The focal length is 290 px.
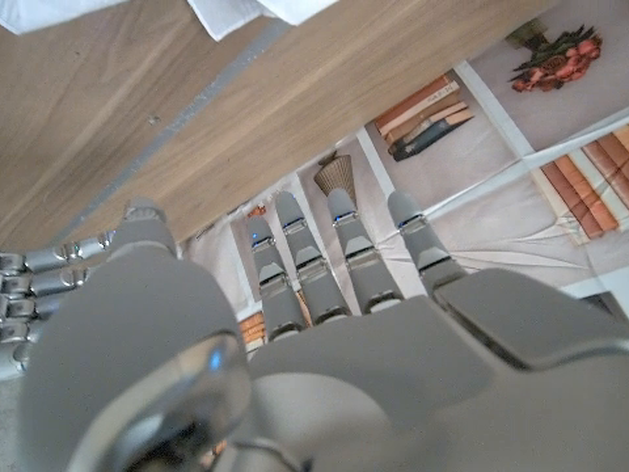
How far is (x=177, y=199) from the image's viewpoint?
531 mm

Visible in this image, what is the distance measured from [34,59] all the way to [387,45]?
1.328 ft

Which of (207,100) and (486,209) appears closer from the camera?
(207,100)

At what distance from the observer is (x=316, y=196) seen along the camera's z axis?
57.4 centimetres

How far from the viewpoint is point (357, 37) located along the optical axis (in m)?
0.38

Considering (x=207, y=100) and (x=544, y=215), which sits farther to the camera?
(x=544, y=215)

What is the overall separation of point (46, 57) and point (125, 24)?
3.20 inches

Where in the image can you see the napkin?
(252, 13)

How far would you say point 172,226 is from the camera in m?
0.60

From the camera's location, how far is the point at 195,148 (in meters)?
0.43

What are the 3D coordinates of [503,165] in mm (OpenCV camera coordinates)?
(259, -89, 453)

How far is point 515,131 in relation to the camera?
1.492 feet

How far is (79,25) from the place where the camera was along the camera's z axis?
239 mm

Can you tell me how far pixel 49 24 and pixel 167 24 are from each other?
3.86 inches

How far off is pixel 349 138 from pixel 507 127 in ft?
0.77

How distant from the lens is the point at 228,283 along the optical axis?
645 mm

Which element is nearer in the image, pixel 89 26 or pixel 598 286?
pixel 89 26

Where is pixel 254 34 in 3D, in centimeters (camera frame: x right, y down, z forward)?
(-6.8, -20.3, 32.0)
